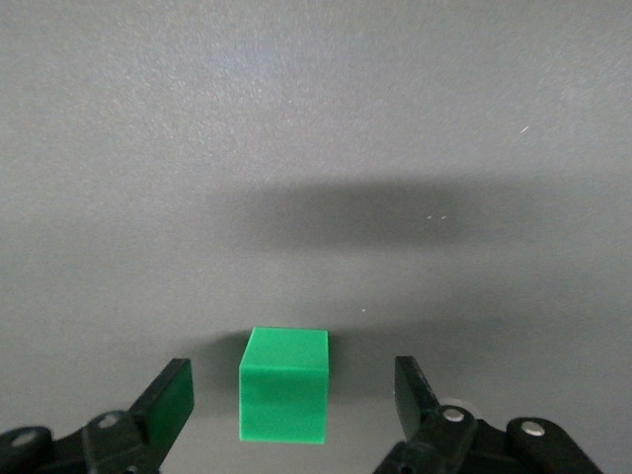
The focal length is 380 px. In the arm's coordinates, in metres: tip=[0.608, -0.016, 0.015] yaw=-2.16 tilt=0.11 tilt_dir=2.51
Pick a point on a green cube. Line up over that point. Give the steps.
Green cube: pixel (283, 386)
Spot straight below the gripper: (295, 385)
Error right in the picture ≈ -0.003 m
Error up in the picture ≈ 0.006 m
Picture right, in the arm's axes = (cos(yaw), sin(yaw)) = (cos(-2.16), sin(-2.16)) = (-0.556, -0.831)
Picture up, in the arm's axes = (-sin(yaw), cos(yaw)) = (0.831, -0.556)
Move = error right · picture right + error up · picture up = -0.003 · (-0.556, -0.831) + 0.006 · (0.831, -0.556) = (0.007, -0.001) m
Goal = tip + move = (0.608, -0.016) + (0.007, -0.001) = (0.615, -0.017) m
Distance to move = √(0.007² + (-0.001)²) = 0.007 m
Lined up already (within 0.02 m)? 0.007 < 0.02, so yes
